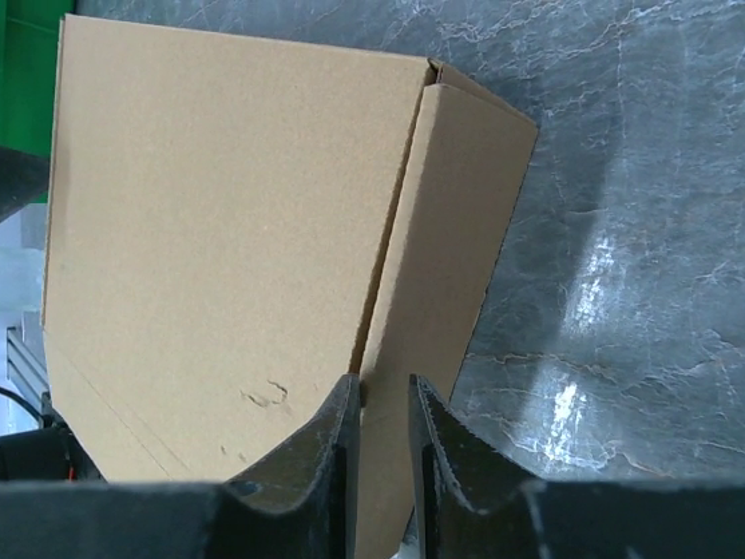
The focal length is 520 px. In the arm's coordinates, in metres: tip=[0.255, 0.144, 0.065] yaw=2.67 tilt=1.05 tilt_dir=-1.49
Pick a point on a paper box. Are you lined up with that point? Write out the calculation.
Paper box: at (222, 199)
Where the gripper would land if lowered straight down: (394, 383)
Gap right in the image ≈ -0.068 m
Gap up in the image ≈ 0.060 m
Image right, in the arm's axes = (cos(yaw), sin(yaw)) = (cos(2.67), sin(2.67)) = (-0.891, 0.454)
Image up, in the arm's axes = (-sin(yaw), cos(yaw)) = (-0.454, -0.891)
Move = gap right * image right + gap up * image up = -0.068 * (-0.891, 0.454) + 0.060 * (-0.454, -0.891) = (0.033, -0.084) m
Goal = tip + move = (0.255, 0.144) + (0.033, -0.084) = (0.288, 0.060) m
Length of the move = sqrt(0.033^2 + (-0.084)^2) = 0.090 m
Lined up (within 0.02 m)? 0.090 >= 0.02, so no
